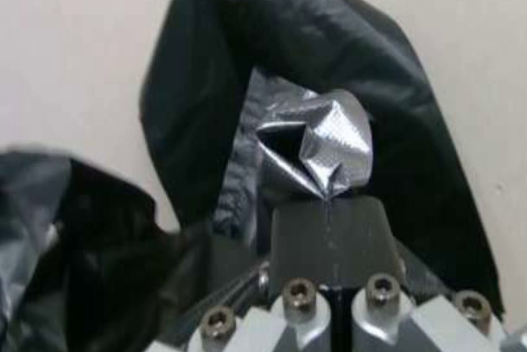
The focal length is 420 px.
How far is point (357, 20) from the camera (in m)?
0.389
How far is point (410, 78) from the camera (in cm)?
37.5
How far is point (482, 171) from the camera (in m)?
0.438
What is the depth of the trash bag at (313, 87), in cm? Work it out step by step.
Real span ≈ 28.6 cm
Edges: (149, 149), (413, 50)
Span in pixels = √((413 - 149)² + (149 - 50)²) = 282 px
Depth = focal length × real span / span in pixels = 420 × 28.6 / 282 = 42.6 cm
